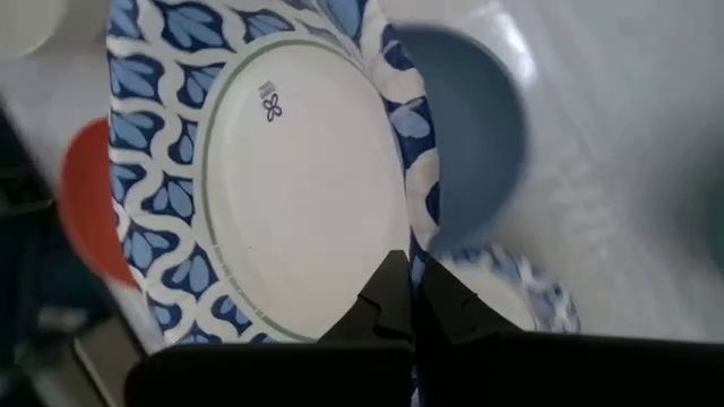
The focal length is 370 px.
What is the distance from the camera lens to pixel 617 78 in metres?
0.26

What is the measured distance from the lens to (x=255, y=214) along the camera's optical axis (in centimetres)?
16.6

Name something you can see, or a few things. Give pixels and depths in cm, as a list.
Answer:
- blue-patterned bowl [272, 170]: 16.1 cm

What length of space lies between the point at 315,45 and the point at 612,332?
0.983 feet

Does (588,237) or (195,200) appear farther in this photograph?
(588,237)

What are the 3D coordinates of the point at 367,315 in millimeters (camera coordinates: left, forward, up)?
(-1, 67, -20)

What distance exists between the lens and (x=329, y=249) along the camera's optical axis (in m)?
0.15

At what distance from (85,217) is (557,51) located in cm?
42.2

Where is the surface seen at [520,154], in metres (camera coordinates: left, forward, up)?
(-0.120, 0.278, 0.039)

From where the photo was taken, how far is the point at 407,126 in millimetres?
86

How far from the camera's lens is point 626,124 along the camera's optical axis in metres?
0.26

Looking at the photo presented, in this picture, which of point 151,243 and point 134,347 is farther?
point 134,347

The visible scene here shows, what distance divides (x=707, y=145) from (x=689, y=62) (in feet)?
0.19

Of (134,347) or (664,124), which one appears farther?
(134,347)

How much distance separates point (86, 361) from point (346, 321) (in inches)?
19.71

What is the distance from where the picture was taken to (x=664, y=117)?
0.25m

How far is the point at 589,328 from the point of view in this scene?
282 mm

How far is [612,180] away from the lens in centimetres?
26.4
